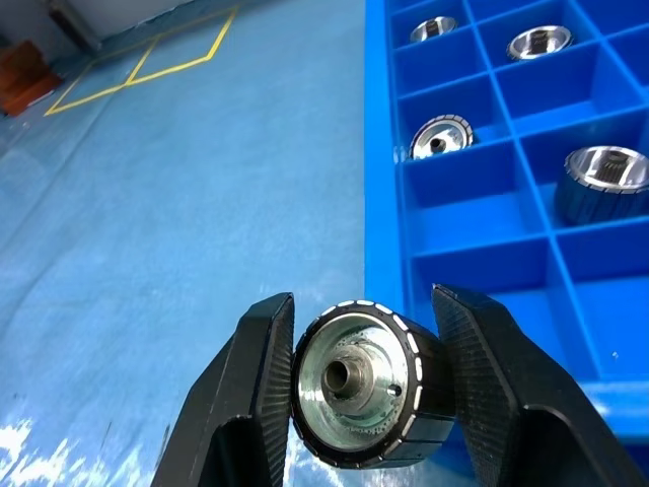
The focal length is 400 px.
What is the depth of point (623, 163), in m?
0.159
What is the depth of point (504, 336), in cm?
7.3
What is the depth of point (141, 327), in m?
0.245
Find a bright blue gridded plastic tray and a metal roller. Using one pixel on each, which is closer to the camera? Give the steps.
Bright blue gridded plastic tray: pixel (464, 218), depth ~ 19.3 cm
Metal roller: pixel (372, 396), depth ~ 8.3 cm
Compare the depths: 8.3 < 19.3
Answer: metal roller
